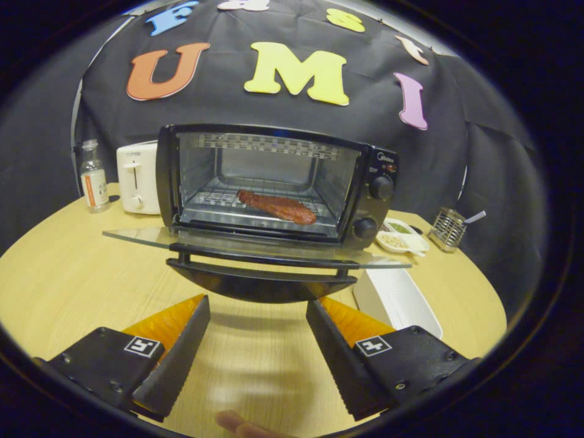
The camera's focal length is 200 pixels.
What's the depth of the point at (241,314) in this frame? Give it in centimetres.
18.0
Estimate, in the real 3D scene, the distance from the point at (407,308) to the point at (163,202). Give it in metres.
0.376
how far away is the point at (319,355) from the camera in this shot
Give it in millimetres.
147
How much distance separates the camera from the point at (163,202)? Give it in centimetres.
23.6
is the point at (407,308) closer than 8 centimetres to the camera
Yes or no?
No.
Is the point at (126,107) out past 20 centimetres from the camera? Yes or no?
Yes.
